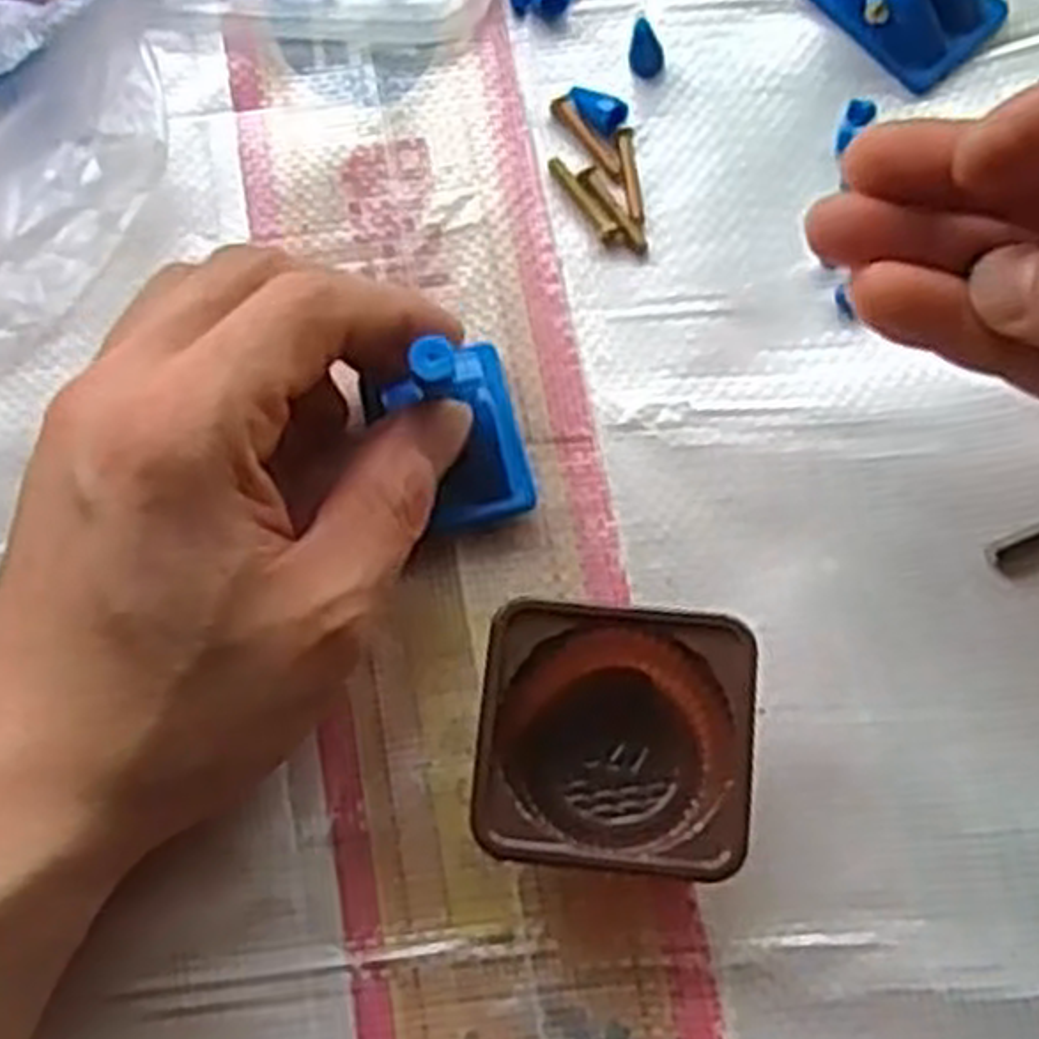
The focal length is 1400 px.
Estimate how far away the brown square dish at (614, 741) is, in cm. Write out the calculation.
Endpoints: (475, 745), (755, 745)
Physical size ~ 5.8 cm
Size in the image = 755 - 475 = 280 px
Distance = focal length * physical size / size in the image = 1400 * 5.8 / 280 = 29.0 cm
